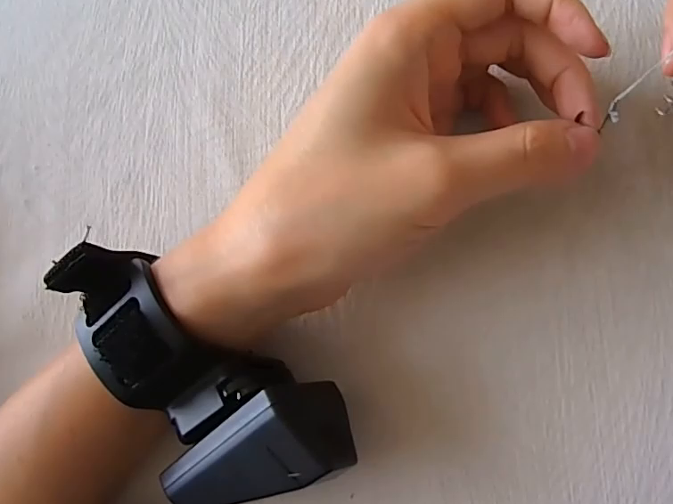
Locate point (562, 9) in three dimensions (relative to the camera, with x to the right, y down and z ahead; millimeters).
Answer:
(60, -69, 134)

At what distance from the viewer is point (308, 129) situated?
0.452 feet

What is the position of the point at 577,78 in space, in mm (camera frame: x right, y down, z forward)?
(69, -52, 145)

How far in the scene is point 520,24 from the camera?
15.0 centimetres

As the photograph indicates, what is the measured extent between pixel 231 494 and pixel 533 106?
0.162 meters

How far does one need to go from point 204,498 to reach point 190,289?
7.3 cm

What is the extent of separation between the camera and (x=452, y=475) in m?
0.179

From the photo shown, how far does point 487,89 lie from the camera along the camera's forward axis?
174mm

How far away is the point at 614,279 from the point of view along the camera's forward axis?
0.557 feet

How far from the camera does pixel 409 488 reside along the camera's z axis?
18.3 cm

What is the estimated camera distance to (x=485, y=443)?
177mm

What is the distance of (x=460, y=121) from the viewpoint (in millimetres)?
182

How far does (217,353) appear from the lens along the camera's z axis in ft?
0.537

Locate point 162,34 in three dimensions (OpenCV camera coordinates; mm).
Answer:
(-83, -94, 225)

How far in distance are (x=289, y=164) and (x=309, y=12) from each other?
0.101 meters
